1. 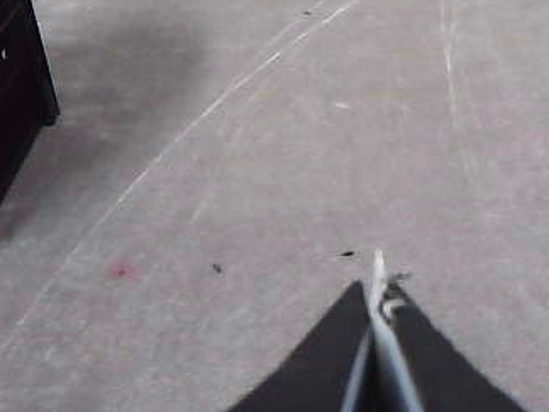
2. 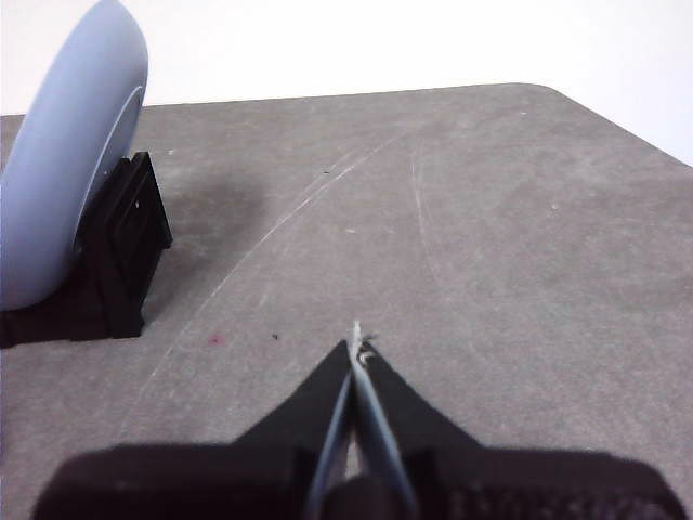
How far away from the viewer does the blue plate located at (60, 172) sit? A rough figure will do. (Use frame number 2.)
Approx. 0.23 meters
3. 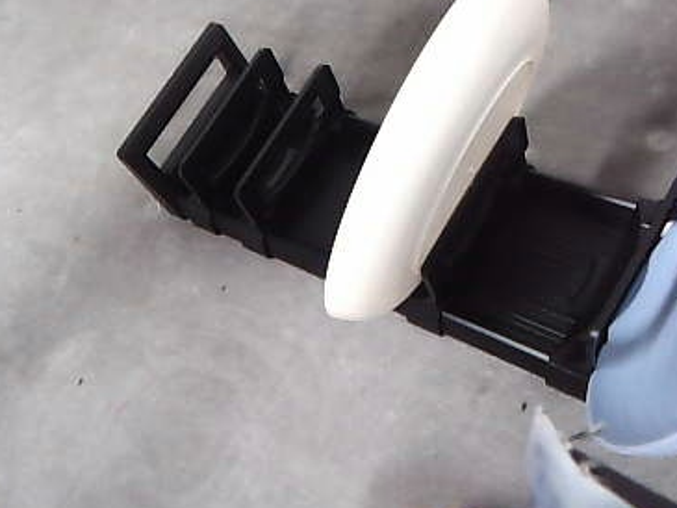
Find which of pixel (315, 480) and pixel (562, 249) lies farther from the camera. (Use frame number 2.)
Pixel (562, 249)
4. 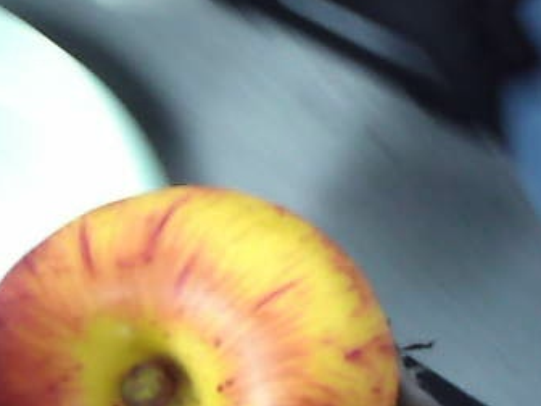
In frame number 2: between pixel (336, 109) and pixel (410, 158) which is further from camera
Pixel (336, 109)
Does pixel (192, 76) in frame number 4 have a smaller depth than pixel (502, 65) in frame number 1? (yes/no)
Yes
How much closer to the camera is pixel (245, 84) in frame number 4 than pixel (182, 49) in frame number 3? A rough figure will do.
0.43 meters
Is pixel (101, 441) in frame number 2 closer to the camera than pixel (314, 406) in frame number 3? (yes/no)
Yes
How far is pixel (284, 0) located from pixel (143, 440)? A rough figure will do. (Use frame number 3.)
Approx. 0.37 meters
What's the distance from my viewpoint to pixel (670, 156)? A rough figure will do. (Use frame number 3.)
Approx. 0.52 meters
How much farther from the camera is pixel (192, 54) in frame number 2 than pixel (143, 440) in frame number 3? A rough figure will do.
0.15 meters
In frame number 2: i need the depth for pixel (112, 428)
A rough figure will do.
Approx. 0.25 meters
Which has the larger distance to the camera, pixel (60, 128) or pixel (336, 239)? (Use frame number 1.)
Pixel (60, 128)
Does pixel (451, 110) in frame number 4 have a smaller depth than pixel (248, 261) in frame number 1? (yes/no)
Yes
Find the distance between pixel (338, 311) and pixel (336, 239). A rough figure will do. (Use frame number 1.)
Approx. 0.20 meters
